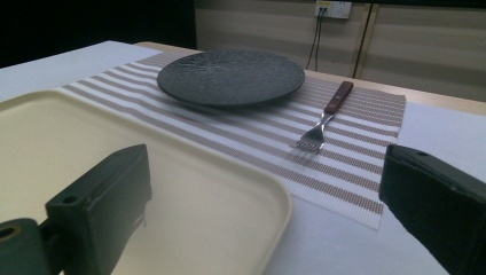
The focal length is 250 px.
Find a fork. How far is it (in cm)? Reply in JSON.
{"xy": [310, 143], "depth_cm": 25.0}
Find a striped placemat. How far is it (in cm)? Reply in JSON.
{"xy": [331, 178], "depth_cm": 21.0}
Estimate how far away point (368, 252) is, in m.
0.15
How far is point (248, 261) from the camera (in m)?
0.15
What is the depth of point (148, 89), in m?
0.36
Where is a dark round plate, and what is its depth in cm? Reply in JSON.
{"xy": [218, 77], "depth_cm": 37.7}
